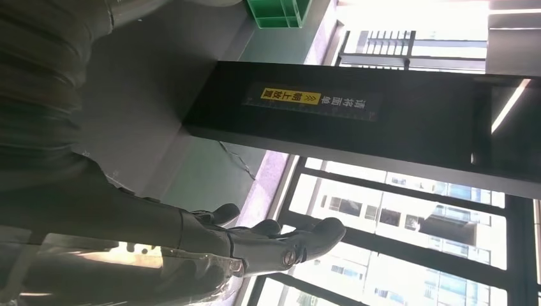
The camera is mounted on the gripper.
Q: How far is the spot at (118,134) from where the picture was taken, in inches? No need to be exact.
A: 13 in
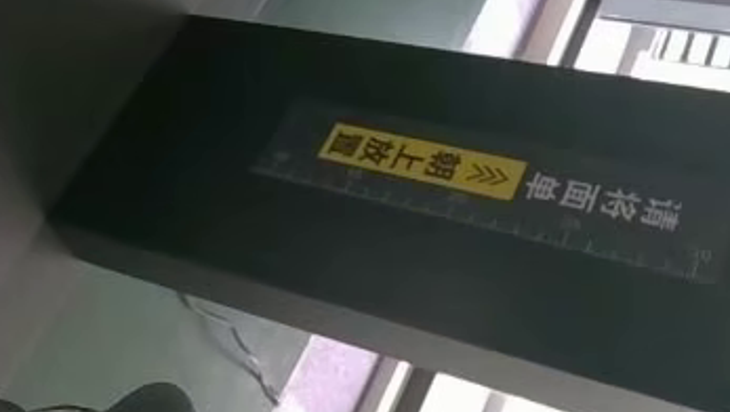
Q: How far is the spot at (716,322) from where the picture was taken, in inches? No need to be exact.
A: 12 in
